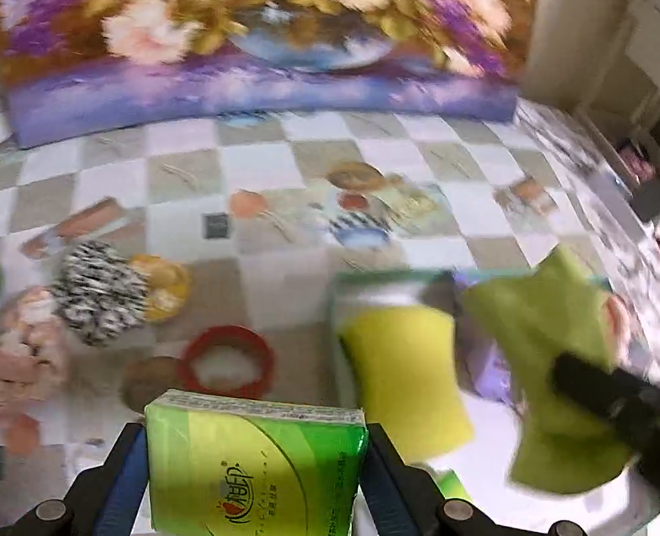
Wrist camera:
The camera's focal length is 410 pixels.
The distance from the camera to the spot at pixel 91,92 is 31.9 cm.
The spot at pixel 179,373 has a depth from the camera of 24.1 cm.
The scene depth at the spot at pixel 339,424 is 9.8 cm.
The direct distance between the spot at pixel 185,51 and the spot at pixel 179,373 works out to 29.3 cm.
Of the spot at pixel 398,390 and the spot at pixel 185,51, the lower depth value goes to the spot at pixel 398,390.
